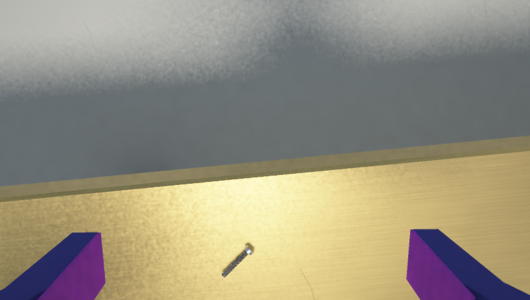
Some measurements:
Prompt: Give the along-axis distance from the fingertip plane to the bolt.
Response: about 9.8 cm

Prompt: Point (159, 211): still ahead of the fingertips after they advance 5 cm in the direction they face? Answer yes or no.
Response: yes

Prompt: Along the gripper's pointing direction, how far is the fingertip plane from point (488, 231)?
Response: about 10.4 cm

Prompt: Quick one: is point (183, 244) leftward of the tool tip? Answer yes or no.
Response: yes

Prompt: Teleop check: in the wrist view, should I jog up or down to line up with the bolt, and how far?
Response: down: 5.2 cm

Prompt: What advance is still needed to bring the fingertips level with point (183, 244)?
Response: about 10.2 cm

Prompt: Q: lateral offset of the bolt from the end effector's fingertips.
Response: left: 1.0 cm

